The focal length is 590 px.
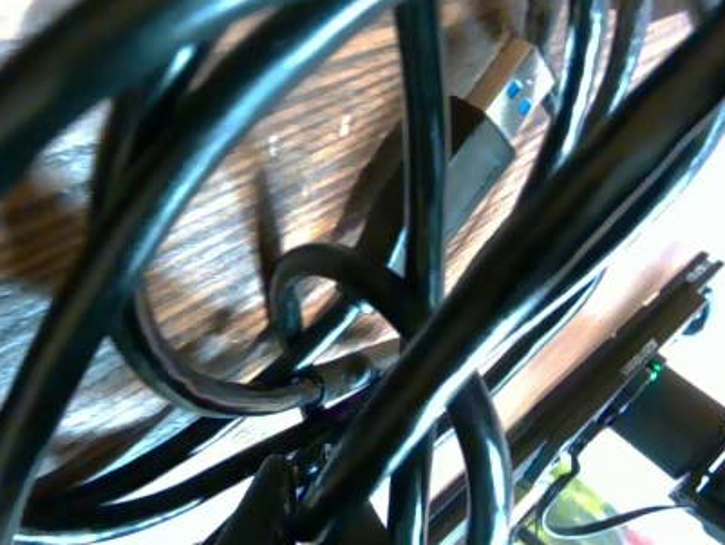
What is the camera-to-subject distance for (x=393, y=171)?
103mm

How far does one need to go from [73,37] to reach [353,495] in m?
0.057

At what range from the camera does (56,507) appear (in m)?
0.090

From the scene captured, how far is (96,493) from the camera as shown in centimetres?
9.6

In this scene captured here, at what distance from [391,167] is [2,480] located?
7.3cm

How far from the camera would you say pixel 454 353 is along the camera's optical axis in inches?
2.61

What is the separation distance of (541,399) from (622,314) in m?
0.089

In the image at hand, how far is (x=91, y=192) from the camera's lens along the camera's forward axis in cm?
5.9

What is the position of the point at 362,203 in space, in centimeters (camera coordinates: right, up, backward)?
(0.0, 1.2, -10.2)

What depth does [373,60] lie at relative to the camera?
81mm

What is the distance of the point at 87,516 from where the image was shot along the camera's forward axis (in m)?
0.095

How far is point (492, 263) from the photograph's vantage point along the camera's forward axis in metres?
0.064

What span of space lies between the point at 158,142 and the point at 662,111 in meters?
0.049

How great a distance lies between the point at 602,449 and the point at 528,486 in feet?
0.249

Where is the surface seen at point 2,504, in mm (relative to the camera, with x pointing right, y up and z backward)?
(-41, -26, -62)

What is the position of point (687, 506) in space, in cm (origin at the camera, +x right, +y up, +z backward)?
(20.2, -14.6, -38.0)

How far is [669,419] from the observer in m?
0.408
